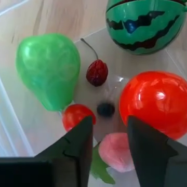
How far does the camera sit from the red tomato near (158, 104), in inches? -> 4.2 inches
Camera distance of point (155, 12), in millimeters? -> 100 millimeters
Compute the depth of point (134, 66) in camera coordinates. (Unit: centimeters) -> 15.9 centimeters
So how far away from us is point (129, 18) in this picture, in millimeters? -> 107 millimeters
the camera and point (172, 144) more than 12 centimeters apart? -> No
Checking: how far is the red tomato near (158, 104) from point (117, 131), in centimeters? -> 5.1 centimeters
